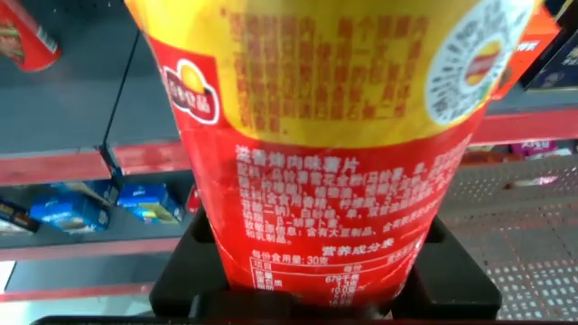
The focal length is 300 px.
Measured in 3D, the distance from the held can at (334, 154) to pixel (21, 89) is 599 mm.
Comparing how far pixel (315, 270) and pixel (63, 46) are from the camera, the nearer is pixel (315, 270).
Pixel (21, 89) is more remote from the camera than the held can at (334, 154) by 409 mm.
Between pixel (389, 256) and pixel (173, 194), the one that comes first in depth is pixel (389, 256).
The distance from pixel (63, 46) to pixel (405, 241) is 626 mm.
